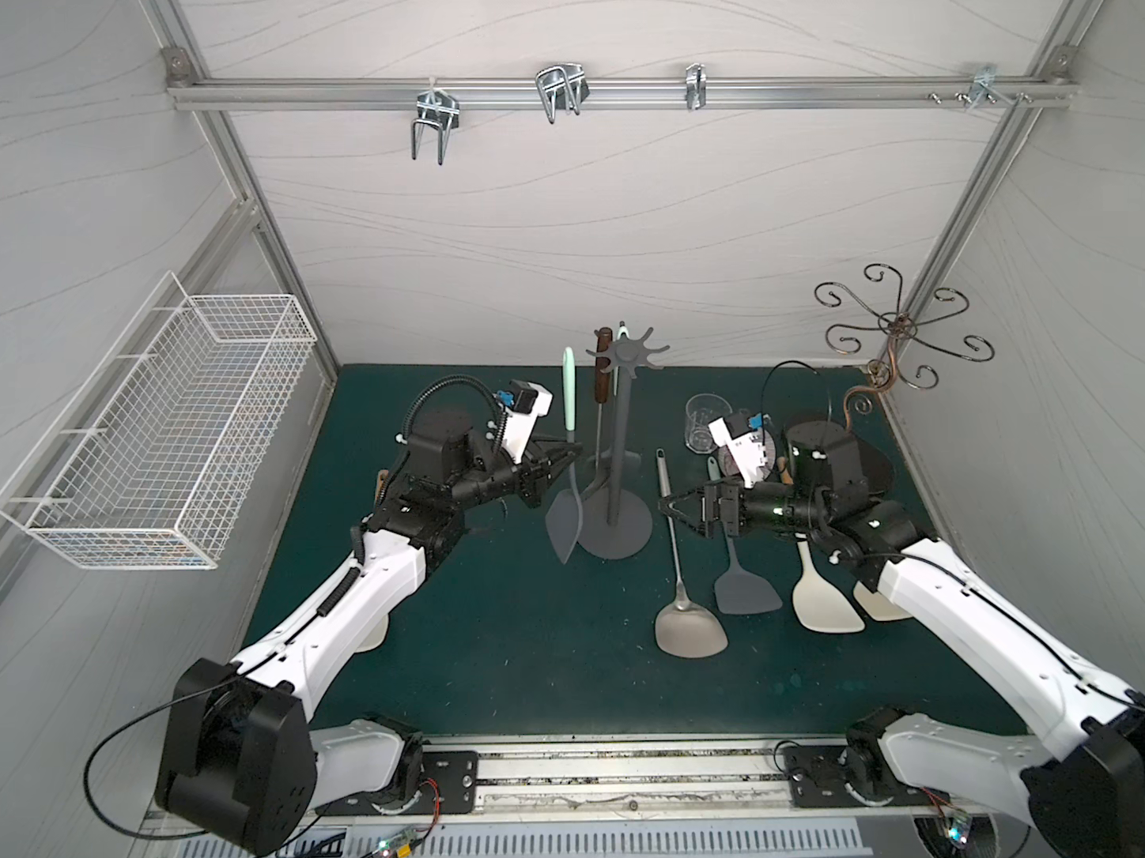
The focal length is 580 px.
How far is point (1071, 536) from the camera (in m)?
0.781
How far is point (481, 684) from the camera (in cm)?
83.1
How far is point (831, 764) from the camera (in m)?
0.760
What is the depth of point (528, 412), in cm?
67.1
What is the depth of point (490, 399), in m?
0.638
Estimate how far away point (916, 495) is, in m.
1.052
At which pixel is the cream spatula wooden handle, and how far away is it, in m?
(820, 605), 0.883 m
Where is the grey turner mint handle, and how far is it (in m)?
(738, 592), 0.899 m
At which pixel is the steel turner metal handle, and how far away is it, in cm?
(680, 622), 88.5 cm
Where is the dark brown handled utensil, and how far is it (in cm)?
(602, 334), 70.8 cm
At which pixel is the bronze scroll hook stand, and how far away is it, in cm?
(904, 328), 85.3 cm
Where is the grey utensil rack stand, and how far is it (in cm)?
(602, 513), 99.4 cm
